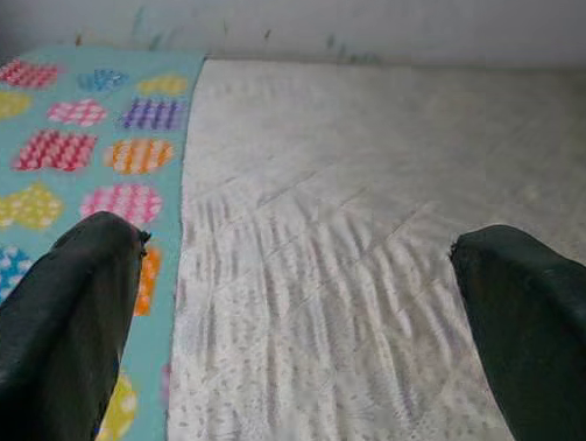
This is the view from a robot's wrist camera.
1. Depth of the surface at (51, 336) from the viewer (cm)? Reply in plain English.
About 6.0 cm from the camera.
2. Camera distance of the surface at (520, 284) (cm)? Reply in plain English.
Approximately 8.2 cm.
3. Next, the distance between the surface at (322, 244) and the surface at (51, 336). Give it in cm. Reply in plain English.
Around 65.8 cm, point to point.
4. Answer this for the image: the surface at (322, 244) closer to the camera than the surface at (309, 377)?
No.
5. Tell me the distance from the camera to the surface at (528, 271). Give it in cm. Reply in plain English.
It's 8.2 cm away.
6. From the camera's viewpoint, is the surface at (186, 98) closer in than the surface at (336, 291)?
No.
